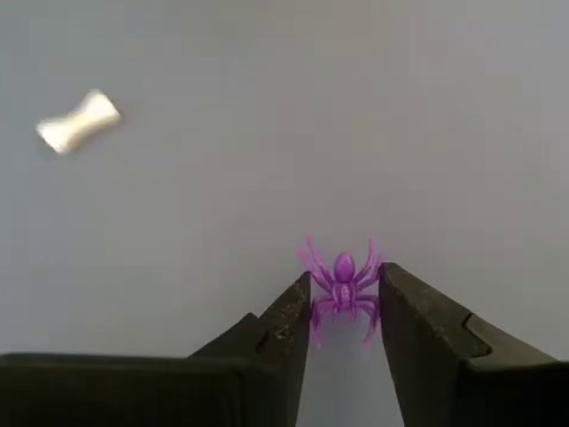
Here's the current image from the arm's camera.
[request] What depth would a depth sensor at the camera report for the tiny purple spider trinket at column 343, row 282?
[reply] 4.7 inches
[request] what is distance of the white bone-shaped trinket at column 80, row 122 to the camera
[reply] 5.3 inches
[request] Now find how far the tiny purple spider trinket at column 343, row 282 is from the white bone-shaped trinket at column 80, row 122.
[reply] 4.1 inches
[request] Now find how far the spot at pixel column 241, row 113 is from the spot at pixel column 267, row 64.
[reply] 0.9 inches
